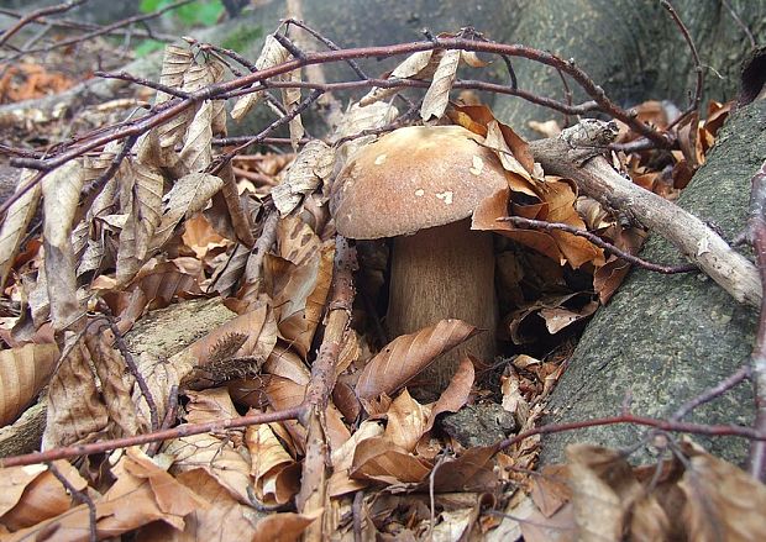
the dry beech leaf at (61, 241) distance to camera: 357 mm.
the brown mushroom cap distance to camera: 432 mm.
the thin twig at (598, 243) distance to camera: 424 mm.
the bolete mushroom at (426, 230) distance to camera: 473 mm.
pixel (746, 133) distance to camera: 479 mm.
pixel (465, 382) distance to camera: 452 mm.
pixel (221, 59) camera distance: 448 mm.
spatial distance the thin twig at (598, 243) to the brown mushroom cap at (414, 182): 91 mm.
